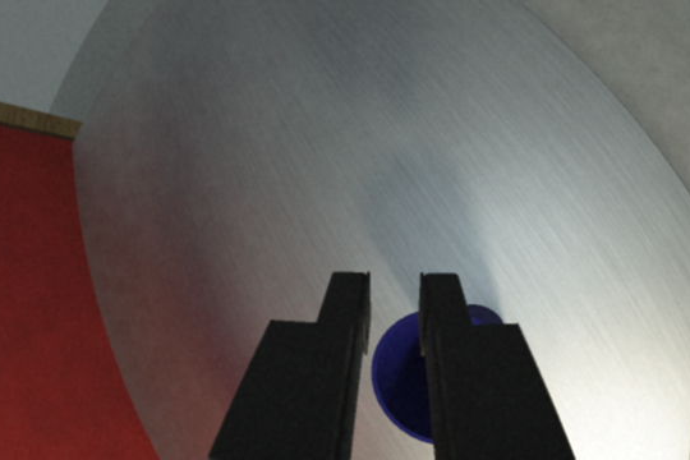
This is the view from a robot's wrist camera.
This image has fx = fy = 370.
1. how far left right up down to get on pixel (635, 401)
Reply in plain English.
17.1 centimetres right and 11.4 centimetres down to line up with pixel (635, 401).
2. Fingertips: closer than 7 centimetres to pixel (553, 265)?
nope
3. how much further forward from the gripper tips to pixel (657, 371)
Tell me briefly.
2.9 centimetres or so.
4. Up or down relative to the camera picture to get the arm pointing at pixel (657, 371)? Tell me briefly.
Down, toward pixel (657, 371).
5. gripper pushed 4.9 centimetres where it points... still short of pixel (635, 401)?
nope
